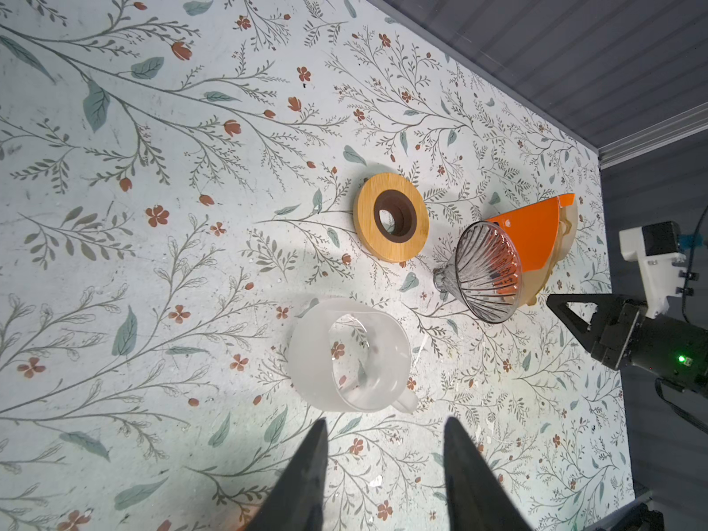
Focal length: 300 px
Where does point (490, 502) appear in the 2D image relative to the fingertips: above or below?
Below.

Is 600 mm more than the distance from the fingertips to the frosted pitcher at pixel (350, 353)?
Yes.

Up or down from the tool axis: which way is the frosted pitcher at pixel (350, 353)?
Down.

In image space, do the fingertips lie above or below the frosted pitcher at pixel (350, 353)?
Below.

